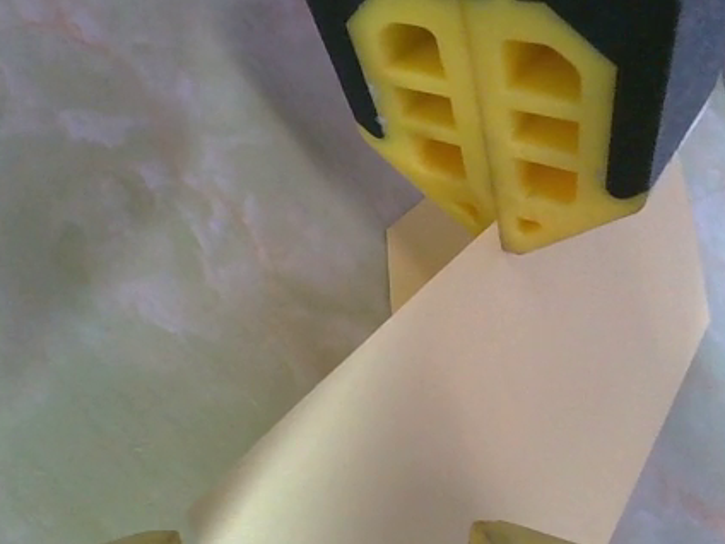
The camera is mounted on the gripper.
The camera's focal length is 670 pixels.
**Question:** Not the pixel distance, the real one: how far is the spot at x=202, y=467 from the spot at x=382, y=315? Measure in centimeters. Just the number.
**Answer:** 5.7

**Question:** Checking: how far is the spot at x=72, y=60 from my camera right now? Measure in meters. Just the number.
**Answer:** 0.134

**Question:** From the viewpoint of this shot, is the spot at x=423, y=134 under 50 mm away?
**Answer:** No.

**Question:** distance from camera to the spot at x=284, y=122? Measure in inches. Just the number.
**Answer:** 6.4

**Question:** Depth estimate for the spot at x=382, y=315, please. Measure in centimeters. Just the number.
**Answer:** 15.8

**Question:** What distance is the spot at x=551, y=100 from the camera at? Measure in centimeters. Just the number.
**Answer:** 9.1

